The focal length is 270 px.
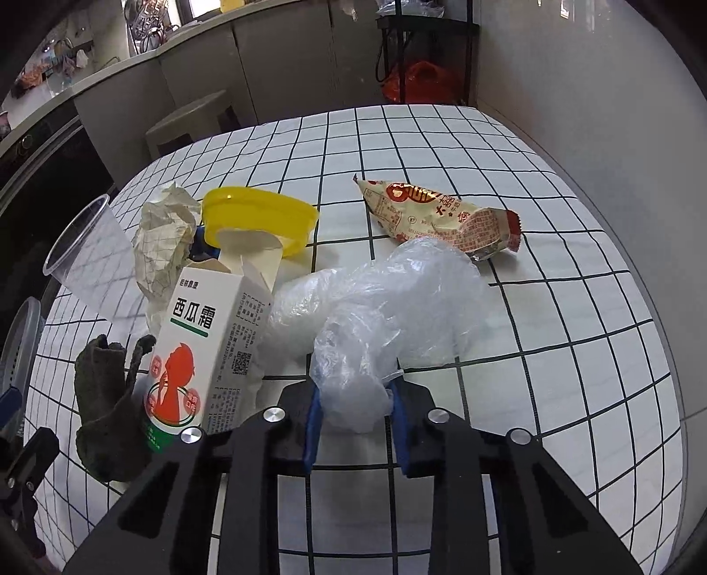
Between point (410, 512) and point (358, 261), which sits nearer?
point (410, 512)

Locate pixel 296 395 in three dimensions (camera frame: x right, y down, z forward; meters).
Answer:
(-0.021, 0.033, 0.092)

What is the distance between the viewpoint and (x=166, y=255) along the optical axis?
13.3 centimetres

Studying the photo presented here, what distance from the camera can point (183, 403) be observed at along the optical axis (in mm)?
93

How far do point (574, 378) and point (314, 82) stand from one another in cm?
111.7

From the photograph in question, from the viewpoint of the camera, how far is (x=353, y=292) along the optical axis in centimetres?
11.3

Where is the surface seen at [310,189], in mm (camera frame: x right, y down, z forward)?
(-39, -101, 226)

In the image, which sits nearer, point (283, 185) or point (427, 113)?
point (283, 185)

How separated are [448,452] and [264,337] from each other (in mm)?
98

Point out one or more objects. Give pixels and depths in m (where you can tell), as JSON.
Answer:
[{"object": "crumpled clear plastic bag", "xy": [380, 305]}, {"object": "snack wrapper", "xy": [438, 217], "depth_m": 0.169}, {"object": "yellow lid", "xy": [261, 217], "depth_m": 0.127}]

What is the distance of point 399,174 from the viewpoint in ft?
0.744

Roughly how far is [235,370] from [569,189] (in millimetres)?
330

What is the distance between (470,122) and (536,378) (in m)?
0.346

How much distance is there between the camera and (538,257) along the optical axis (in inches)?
6.34

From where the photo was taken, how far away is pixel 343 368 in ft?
0.315

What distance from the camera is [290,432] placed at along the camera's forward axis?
7.4 centimetres

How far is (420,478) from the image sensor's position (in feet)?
0.336

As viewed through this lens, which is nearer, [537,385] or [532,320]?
[537,385]
